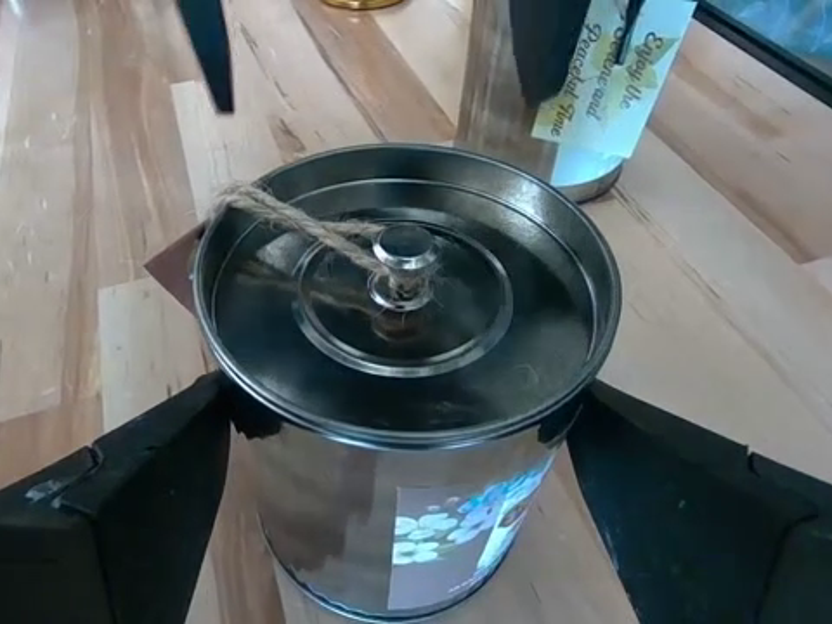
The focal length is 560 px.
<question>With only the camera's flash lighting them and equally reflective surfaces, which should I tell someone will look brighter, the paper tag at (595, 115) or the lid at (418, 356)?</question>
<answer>the lid</answer>
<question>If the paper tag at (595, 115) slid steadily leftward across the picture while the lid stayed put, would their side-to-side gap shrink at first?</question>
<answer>yes</answer>
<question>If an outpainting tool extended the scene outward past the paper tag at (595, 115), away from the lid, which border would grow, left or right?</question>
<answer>right</answer>
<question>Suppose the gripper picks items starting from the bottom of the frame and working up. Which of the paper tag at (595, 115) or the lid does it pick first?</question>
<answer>the lid</answer>
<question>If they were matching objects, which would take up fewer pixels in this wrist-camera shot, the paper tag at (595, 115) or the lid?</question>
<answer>the paper tag</answer>
